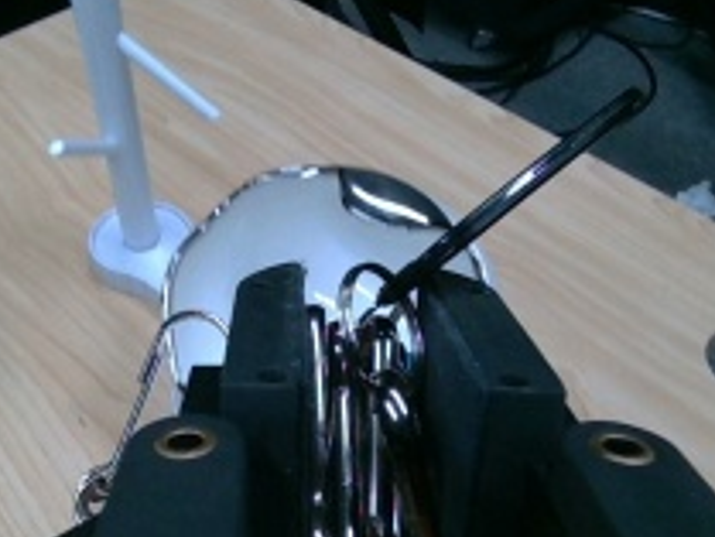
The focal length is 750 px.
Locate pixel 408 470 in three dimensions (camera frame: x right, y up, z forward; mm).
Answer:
(6, -24, 88)

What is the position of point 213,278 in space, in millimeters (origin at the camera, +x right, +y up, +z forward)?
(-62, -5, 316)

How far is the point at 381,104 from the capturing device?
0.527m

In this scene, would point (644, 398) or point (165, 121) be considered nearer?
point (644, 398)

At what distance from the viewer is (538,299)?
1.360ft

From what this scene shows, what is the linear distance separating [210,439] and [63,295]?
0.358 m

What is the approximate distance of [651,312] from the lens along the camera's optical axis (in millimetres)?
413

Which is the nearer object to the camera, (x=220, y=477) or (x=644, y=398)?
(x=220, y=477)

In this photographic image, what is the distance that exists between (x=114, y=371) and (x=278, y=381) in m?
0.312

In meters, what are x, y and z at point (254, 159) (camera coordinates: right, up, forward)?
(-0.067, 0.071, 0.482)

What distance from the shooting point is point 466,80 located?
1636mm

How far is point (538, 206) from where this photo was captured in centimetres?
46.5

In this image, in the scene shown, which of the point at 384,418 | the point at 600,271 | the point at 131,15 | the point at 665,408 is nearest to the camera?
the point at 384,418

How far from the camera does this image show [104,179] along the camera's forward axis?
1.515ft

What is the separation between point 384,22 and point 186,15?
3.247ft

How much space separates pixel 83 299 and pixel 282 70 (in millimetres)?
242

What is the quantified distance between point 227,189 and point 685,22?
66.89 inches

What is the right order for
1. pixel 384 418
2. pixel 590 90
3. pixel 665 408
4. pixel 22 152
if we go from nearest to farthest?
pixel 384 418 < pixel 665 408 < pixel 22 152 < pixel 590 90

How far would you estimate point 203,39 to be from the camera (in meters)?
0.573

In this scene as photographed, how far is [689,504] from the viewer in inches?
2.53

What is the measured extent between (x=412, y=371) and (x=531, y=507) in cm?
2.4

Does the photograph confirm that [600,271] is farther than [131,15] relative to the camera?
No

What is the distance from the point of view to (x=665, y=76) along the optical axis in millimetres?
1705
